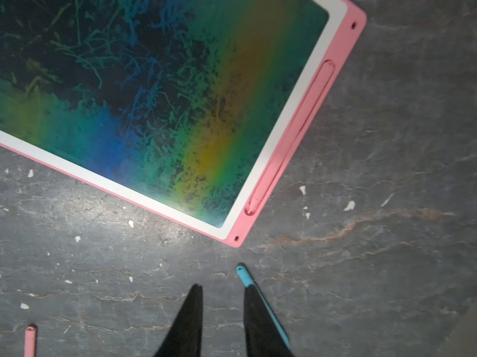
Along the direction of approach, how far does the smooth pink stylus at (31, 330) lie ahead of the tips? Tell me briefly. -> That'd be 5 cm.
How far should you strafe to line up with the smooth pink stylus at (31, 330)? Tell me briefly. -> It's 20 cm left.
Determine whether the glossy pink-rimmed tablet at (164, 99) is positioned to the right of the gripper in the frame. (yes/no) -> No
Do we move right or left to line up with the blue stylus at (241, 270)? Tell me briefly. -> Easy: right.
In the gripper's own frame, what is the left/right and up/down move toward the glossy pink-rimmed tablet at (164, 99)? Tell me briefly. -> It's 5 cm left and 7 cm up.
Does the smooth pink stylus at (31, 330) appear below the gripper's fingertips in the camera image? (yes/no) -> Yes.
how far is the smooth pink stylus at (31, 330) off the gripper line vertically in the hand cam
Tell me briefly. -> Approximately 13 cm down.
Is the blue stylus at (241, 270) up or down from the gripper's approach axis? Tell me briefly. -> Move down.
